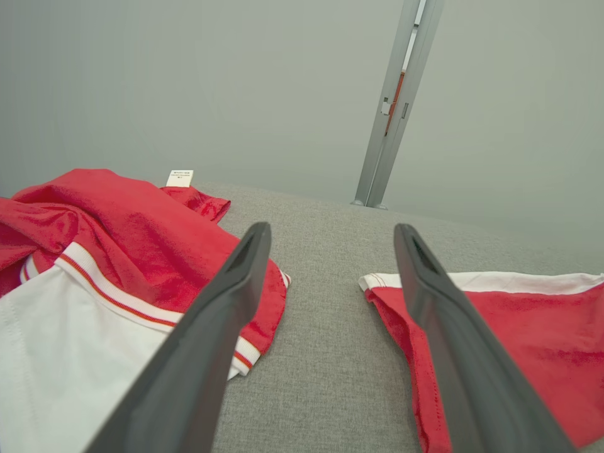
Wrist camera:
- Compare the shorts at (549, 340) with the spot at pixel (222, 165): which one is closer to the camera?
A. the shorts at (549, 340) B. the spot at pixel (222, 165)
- A
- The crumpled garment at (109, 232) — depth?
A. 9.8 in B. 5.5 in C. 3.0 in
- A
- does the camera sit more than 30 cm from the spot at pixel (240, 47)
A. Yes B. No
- A
